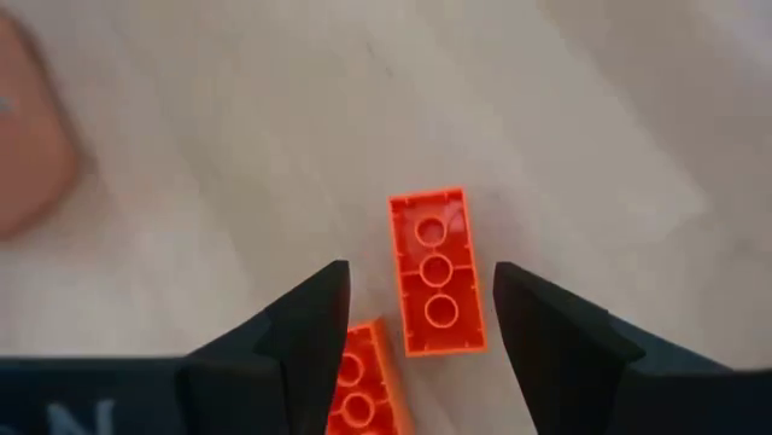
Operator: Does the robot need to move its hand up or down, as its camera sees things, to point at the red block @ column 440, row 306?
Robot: Down
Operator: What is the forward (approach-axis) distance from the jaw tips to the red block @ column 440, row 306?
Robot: 34 mm
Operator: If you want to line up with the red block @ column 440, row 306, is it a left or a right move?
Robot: Right
